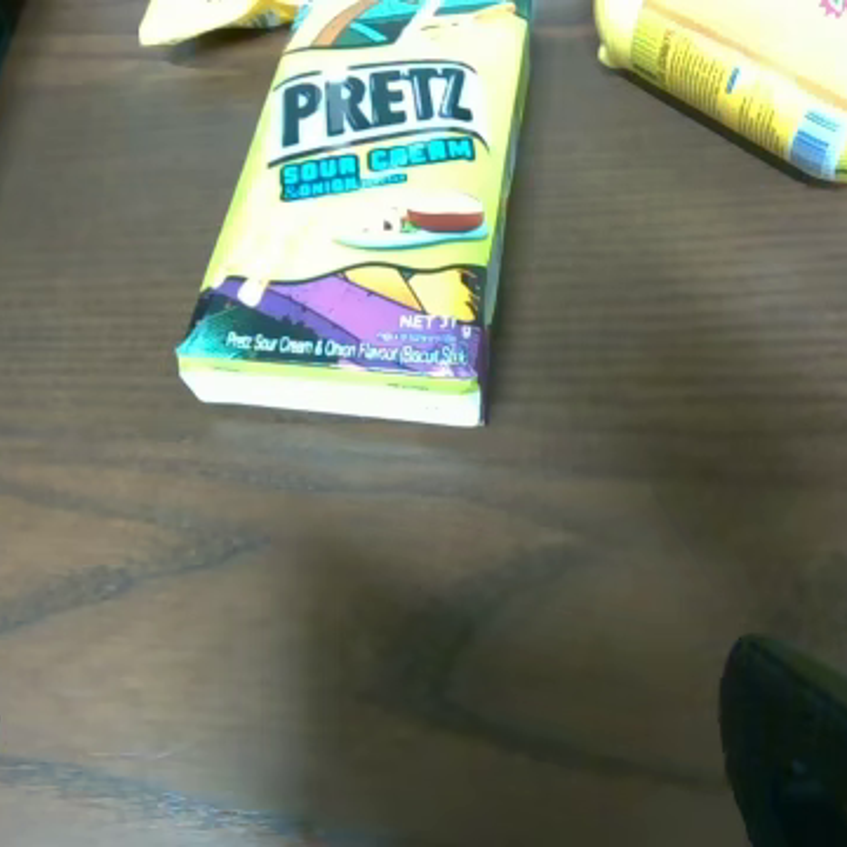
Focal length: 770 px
<question>In the gripper frame, what is the left/right and up/down move toward the yellow packet at [824, 74]? Measure in inches.</question>
<answer>right by 4.9 inches and up by 2.8 inches</answer>
<question>What is the fingertip distance to the yellow pack at [349, 292]? Measure in inches.</question>
<answer>4.5 inches</answer>
<question>Determine the axial distance between the fingertips and the yellow packet at [824, 74]. Measure in inches.</question>
<answer>5.6 inches</answer>
